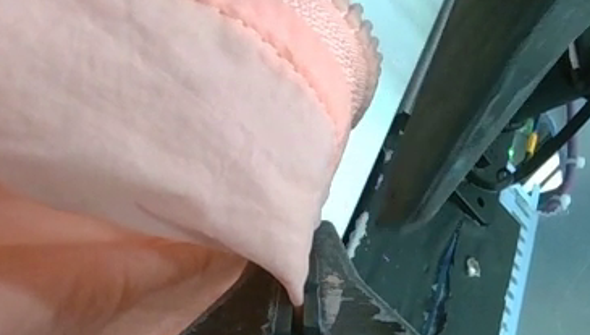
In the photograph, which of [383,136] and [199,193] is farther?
[383,136]

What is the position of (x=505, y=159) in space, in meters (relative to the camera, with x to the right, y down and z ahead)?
(0.133, -0.005, 0.438)

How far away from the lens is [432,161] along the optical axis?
0.370ft

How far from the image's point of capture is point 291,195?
0.112 metres

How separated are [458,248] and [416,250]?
0.107 feet

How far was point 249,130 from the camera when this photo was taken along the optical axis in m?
0.106

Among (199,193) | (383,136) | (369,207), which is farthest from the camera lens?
(383,136)

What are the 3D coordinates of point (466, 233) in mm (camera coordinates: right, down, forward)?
(96, 37, 389)

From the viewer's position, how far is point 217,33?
0.333 feet

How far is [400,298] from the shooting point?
34.2 centimetres

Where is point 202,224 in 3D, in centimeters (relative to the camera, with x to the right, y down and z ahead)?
(-1.4, 0.9, 11.0)

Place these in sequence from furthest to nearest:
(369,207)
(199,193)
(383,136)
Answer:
(383,136) > (369,207) > (199,193)

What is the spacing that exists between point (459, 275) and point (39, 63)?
0.309m

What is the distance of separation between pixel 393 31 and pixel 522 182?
13.5 centimetres

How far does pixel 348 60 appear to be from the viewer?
0.109 m

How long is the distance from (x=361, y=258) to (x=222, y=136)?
236 mm

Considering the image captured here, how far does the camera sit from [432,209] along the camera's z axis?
11.9 centimetres

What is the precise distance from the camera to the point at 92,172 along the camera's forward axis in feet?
0.358

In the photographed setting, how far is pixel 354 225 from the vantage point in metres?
0.339

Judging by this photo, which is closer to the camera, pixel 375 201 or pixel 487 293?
pixel 375 201

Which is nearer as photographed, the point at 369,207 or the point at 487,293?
the point at 369,207
